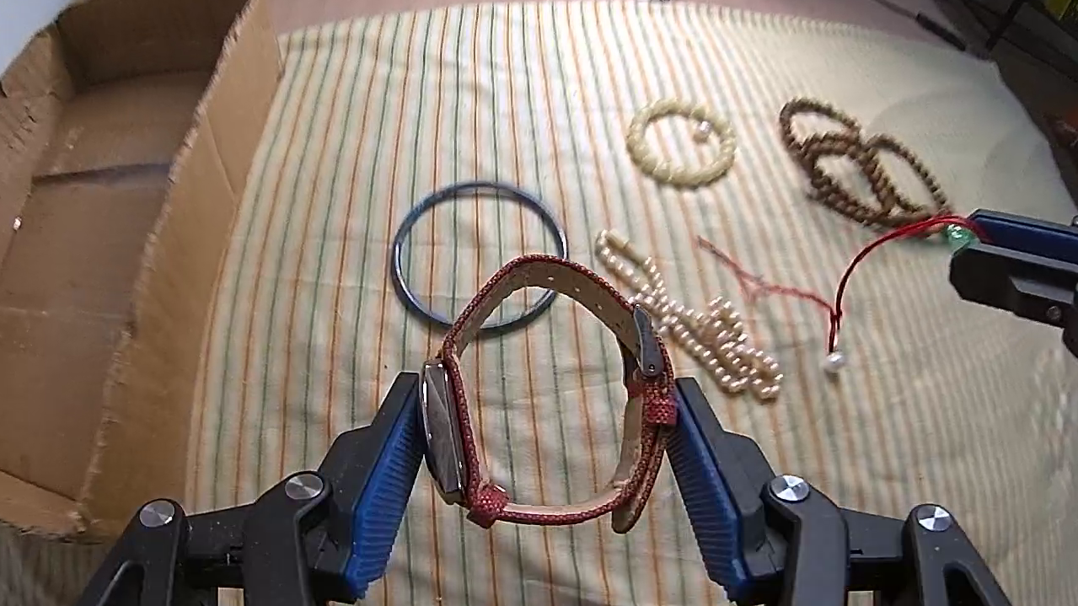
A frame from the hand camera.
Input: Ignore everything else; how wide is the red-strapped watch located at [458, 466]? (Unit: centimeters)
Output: Approximately 5.4 centimeters.
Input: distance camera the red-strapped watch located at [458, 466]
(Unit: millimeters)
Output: The camera is 99 millimeters from the red-strapped watch located at [458, 466].
